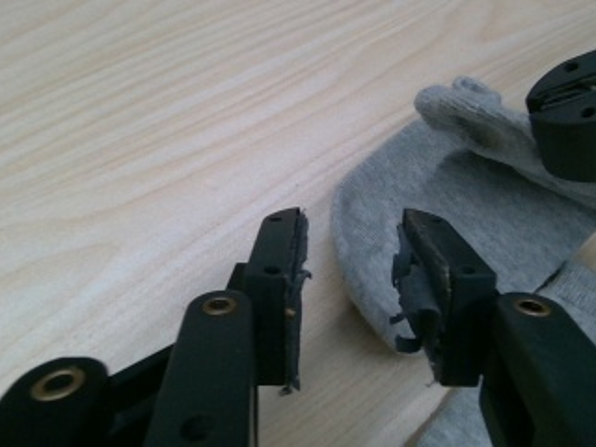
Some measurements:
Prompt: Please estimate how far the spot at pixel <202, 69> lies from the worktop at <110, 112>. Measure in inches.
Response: Estimated: 1.7 inches.

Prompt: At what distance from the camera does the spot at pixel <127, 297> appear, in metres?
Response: Estimated at 0.131 metres.

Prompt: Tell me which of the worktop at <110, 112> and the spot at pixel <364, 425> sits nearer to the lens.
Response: The spot at pixel <364, 425>.

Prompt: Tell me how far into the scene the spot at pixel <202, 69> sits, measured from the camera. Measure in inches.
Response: It's 7.2 inches away.

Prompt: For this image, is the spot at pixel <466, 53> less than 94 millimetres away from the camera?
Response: Nope

